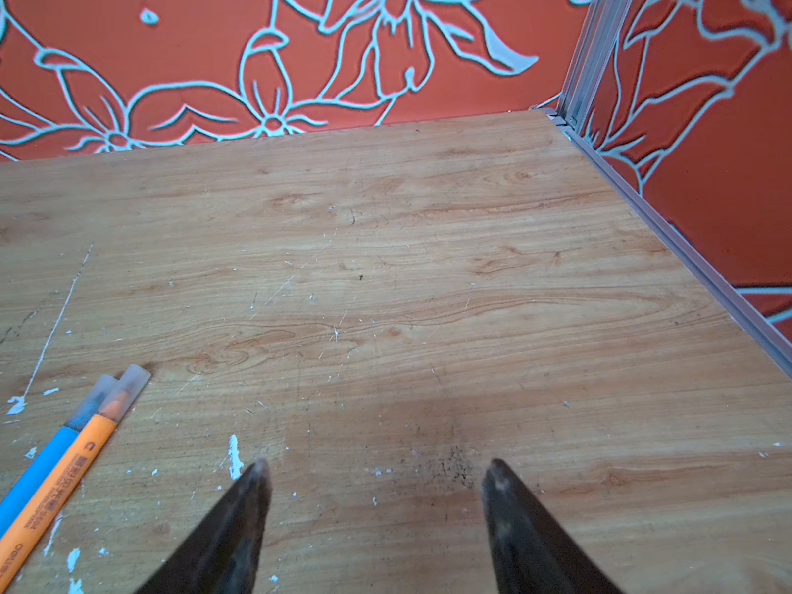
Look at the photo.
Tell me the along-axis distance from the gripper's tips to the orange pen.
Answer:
About 4.0 centimeters.
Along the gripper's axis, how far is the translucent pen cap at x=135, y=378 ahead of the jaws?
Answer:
About 12.9 centimeters.
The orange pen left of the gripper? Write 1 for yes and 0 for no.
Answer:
1
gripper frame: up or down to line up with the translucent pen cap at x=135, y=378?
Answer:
Down.
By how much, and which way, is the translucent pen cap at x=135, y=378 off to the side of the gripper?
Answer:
Left: 17.3 centimeters.
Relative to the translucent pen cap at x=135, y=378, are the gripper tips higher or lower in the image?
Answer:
Lower.
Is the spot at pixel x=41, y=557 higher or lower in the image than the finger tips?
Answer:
Lower.
